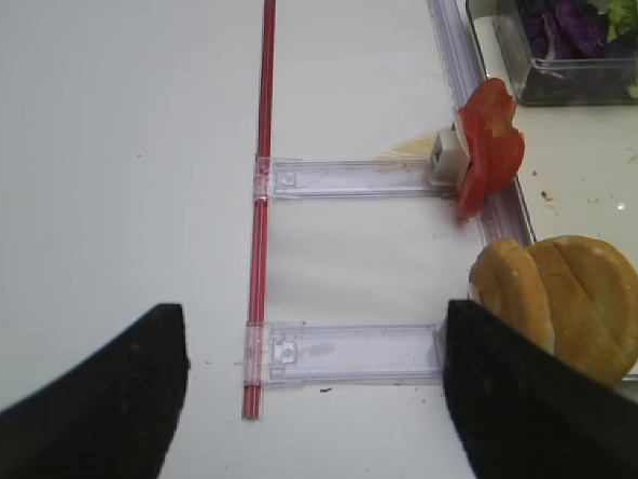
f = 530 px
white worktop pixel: (107, 145)
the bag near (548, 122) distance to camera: Bag not visible
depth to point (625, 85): 42 centimetres
